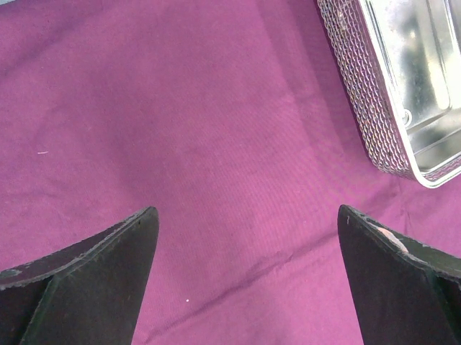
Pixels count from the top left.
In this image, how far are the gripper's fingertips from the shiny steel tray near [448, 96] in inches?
Distance is 13.0 inches.
